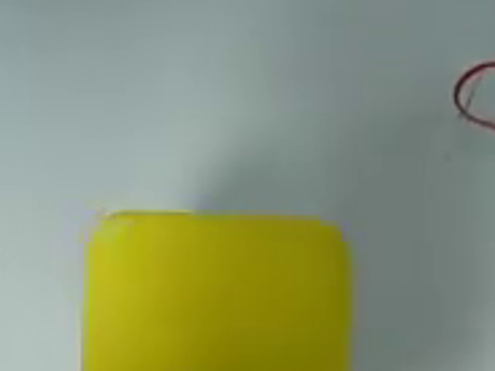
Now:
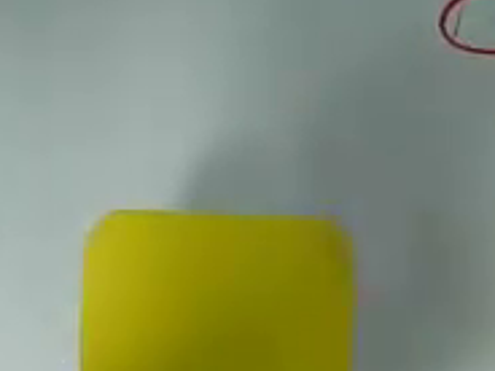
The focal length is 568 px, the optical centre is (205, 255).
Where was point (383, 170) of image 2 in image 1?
[381, 221]
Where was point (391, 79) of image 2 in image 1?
[402, 134]
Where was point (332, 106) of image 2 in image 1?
[341, 152]
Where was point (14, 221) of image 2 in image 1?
[20, 217]
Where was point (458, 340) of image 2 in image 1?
out of view
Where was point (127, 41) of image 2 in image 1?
[155, 59]
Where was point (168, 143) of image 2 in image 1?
[179, 165]
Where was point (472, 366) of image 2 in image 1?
out of view
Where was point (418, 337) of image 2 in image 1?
out of view
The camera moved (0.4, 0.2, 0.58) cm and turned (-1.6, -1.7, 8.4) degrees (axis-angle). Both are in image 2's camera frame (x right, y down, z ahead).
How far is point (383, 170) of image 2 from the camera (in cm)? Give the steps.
Same point in image 1: (381, 221)
Lens distortion: too large to triangulate
Depth by eye: about 17.2 cm
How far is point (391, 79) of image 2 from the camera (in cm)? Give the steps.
Same point in image 1: (402, 134)
Lens distortion: too large to triangulate
Depth by eye: about 17.4 cm
